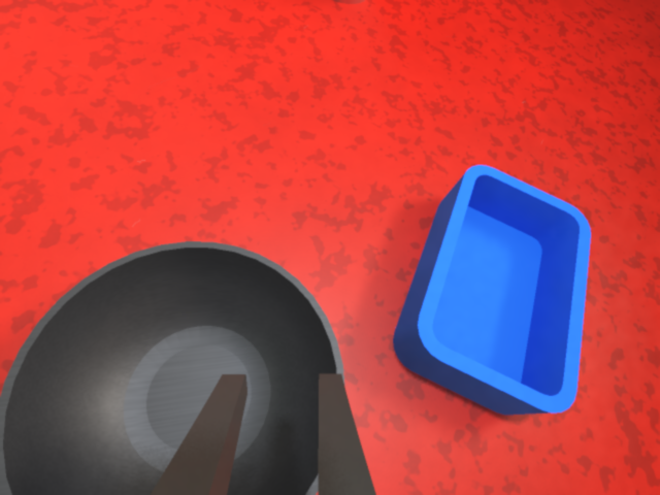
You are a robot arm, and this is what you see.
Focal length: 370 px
The picture puts the bowl @ (x=159, y=370) at a depth of 17.9 centimetres.
The depth of the tray @ (x=499, y=296) is 23.4 centimetres.
Between pixel (x=354, y=41) and pixel (x=335, y=277), the nearer to the camera turns out to be pixel (x=335, y=277).
The distance between the lens and pixel (x=312, y=356) is 17.3 centimetres.
